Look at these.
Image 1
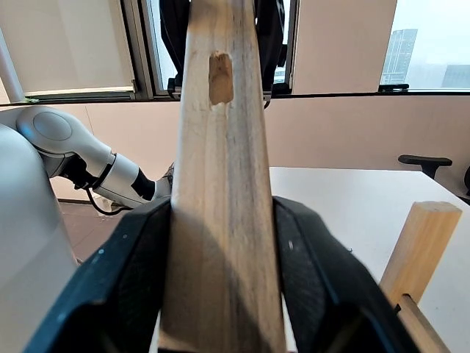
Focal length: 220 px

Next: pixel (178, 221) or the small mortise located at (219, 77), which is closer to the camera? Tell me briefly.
The nearer one is pixel (178, 221).
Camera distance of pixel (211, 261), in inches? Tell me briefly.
Maybe 3.1 inches.
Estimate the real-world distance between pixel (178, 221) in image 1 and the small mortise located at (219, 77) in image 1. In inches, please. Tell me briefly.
Roughly 3.0 inches.
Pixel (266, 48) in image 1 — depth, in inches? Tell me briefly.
It's 6.0 inches away.
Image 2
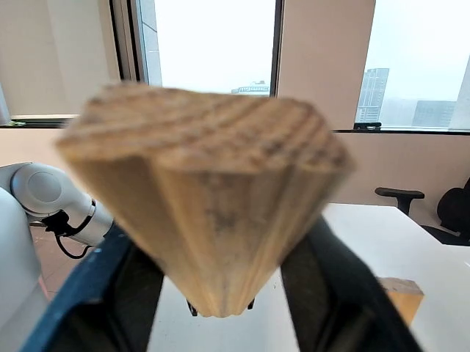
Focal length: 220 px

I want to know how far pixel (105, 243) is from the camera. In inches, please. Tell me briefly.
It's about 2.5 inches away.
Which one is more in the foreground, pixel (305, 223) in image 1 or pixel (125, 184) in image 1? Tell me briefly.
That's pixel (305, 223) in image 1.
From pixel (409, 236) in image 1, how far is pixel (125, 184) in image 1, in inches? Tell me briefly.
I'd say 14.5 inches.
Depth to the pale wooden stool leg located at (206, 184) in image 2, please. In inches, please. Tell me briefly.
I'd estimate 1.9 inches.
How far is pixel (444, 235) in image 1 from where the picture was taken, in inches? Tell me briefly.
That's 7.1 inches.
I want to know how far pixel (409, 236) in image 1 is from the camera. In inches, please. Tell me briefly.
Around 7.5 inches.
